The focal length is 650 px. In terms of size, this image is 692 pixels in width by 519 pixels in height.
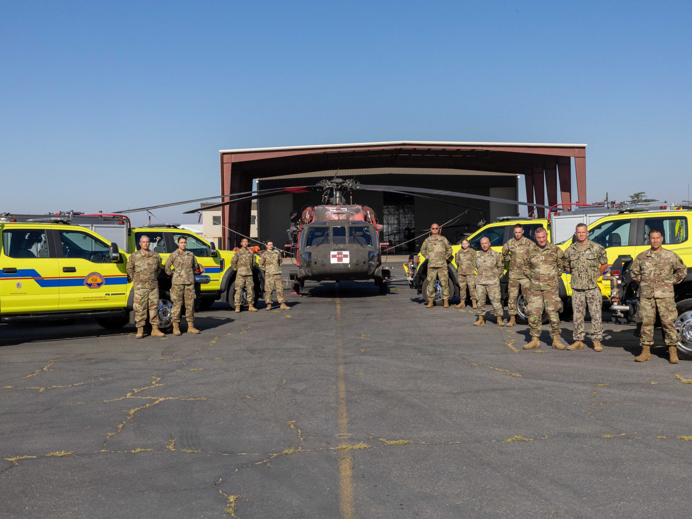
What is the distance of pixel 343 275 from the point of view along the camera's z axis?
16.1m

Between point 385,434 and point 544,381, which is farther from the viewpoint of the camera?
point 544,381

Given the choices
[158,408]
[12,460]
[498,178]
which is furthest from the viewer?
[498,178]

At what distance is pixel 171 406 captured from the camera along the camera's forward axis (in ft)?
20.3

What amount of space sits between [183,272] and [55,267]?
1.92m

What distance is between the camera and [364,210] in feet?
59.4

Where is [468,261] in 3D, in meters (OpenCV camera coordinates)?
(2.59, 0.04, 13.68)

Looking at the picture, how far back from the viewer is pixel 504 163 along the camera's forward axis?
38.8 metres

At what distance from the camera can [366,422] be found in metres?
5.51

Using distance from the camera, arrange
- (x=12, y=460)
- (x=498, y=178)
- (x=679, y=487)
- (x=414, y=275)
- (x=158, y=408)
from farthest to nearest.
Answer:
(x=498, y=178)
(x=414, y=275)
(x=158, y=408)
(x=12, y=460)
(x=679, y=487)

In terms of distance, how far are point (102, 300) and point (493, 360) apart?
6.26 m

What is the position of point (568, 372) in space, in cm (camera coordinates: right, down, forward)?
(255, 129, 739)

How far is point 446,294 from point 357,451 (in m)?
9.62

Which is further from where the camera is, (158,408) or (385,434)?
(158,408)

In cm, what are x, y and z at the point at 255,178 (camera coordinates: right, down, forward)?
(-565, -504, 4058)

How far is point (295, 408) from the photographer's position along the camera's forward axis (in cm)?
601

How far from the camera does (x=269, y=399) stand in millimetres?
6363

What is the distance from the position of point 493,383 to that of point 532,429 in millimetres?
1653

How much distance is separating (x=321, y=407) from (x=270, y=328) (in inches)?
211

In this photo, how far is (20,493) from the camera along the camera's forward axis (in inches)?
161

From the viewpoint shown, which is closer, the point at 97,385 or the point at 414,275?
the point at 97,385

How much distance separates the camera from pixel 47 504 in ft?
12.8

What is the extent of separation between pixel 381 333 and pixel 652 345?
4016 mm
